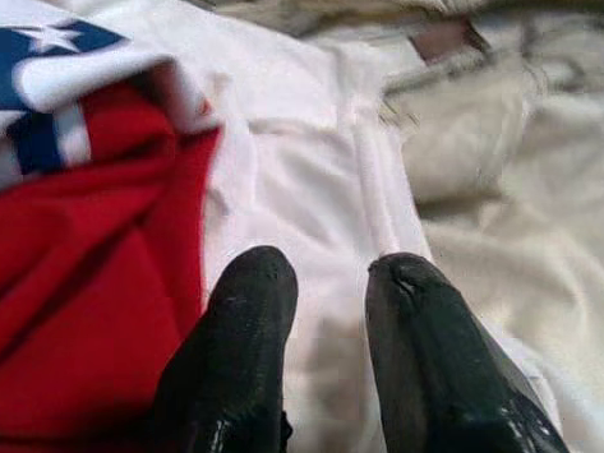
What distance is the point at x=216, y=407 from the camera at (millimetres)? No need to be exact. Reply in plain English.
About 61 millimetres from the camera.

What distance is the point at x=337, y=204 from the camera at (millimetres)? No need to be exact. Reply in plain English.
About 170 millimetres from the camera.

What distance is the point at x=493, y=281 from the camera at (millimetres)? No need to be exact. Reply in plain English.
About 180 millimetres from the camera.

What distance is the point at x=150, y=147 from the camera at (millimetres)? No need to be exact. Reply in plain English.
About 132 millimetres from the camera.

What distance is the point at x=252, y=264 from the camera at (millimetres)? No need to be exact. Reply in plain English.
About 91 millimetres from the camera.

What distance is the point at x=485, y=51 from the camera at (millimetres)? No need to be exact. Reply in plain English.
About 281 millimetres from the camera.

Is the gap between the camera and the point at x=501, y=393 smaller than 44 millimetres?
no

